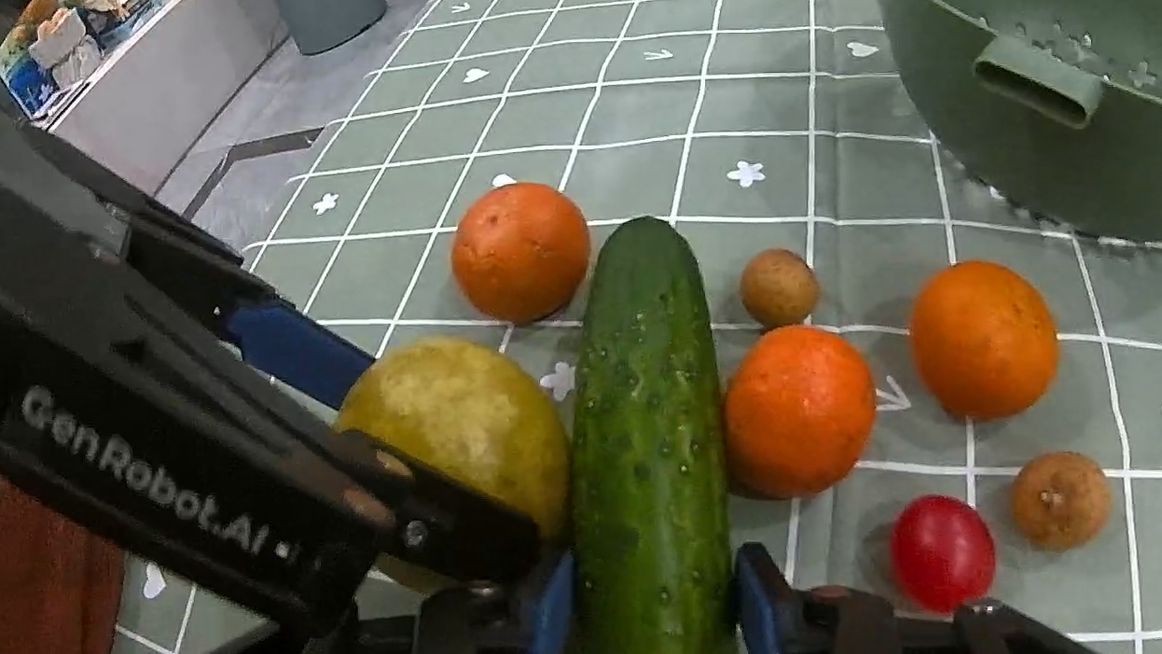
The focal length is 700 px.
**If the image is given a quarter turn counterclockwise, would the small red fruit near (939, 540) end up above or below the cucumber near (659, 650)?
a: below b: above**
b

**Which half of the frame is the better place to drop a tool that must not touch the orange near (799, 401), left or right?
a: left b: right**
a

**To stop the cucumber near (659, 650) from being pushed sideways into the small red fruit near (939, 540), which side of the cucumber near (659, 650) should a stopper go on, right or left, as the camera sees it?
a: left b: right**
b

